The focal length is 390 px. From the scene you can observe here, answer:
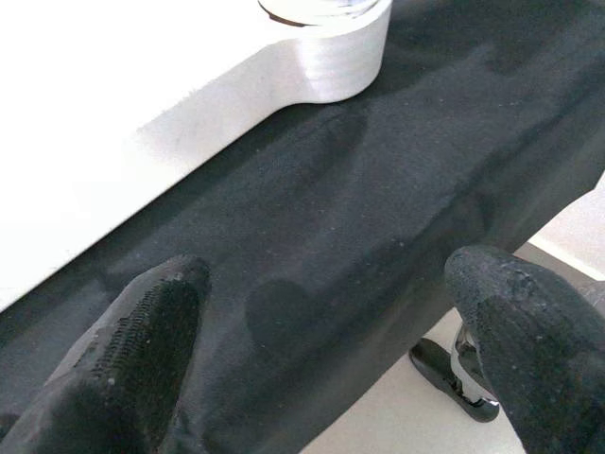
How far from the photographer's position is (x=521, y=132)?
0.208m

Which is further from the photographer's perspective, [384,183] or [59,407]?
[384,183]

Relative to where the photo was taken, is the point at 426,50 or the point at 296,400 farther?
the point at 426,50

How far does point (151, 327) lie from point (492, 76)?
23.6 centimetres

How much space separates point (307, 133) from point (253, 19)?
0.063 meters

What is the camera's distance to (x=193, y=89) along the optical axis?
0.162 meters

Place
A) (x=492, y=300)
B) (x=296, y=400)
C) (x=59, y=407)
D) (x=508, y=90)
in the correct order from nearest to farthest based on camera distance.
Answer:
(x=59, y=407)
(x=492, y=300)
(x=296, y=400)
(x=508, y=90)

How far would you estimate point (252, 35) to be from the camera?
170mm

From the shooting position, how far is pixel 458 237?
191mm

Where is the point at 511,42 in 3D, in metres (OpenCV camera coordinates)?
(0.129, -0.116, 0.240)

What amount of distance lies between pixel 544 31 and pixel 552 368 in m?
0.257

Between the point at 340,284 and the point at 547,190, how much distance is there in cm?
14.4

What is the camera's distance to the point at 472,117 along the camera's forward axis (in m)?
0.214

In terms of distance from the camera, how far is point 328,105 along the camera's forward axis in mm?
221

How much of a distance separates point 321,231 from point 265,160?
2.02 inches

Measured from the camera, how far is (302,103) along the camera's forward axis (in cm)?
22.3

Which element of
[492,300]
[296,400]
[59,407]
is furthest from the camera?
[296,400]

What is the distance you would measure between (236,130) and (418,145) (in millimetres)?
96

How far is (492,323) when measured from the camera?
3.18 inches

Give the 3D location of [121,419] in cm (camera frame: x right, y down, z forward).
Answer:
(-2.9, 3.0, 5.9)

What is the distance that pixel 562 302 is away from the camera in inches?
2.68

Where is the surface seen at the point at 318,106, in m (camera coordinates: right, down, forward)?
(0.007, -0.069, 0.221)
